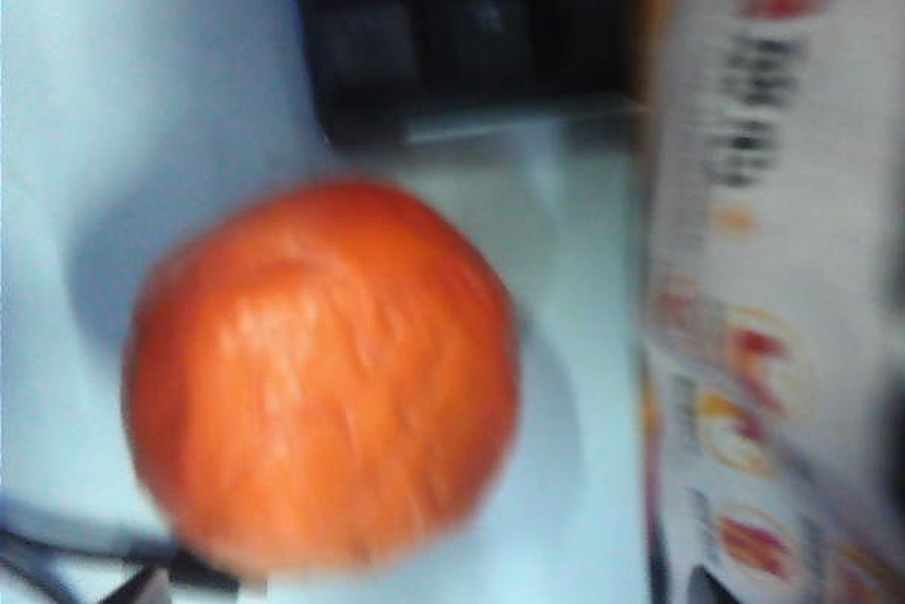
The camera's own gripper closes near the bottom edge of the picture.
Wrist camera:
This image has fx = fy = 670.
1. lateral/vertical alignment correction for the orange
0.7 in to the left, then 0.6 in up
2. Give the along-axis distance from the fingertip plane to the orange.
1.0 in
